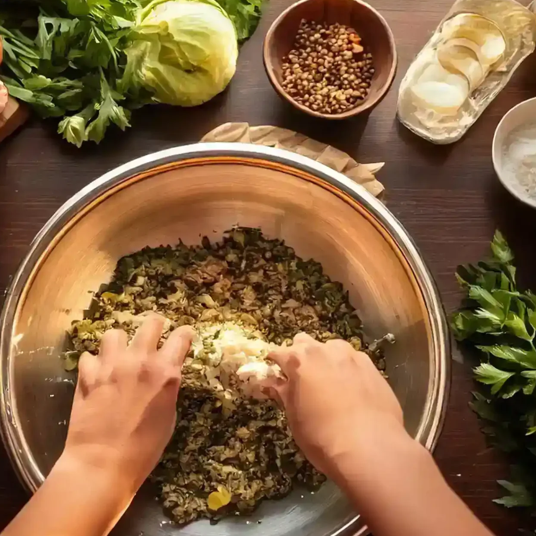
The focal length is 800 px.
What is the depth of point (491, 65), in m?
0.715
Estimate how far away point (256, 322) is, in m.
0.683
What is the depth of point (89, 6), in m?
0.693
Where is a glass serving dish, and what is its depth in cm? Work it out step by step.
Pixel: (492, 80)
Endpoints: (420, 136), (515, 0)
Size in the image = sqrt((515 - 420)**2 + (136 - 0)**2) = 166 px
True size ~ 15.0 cm
Depth = focal length * true size / size in the image = 800 * 15.0 / 166 = 72.3 cm
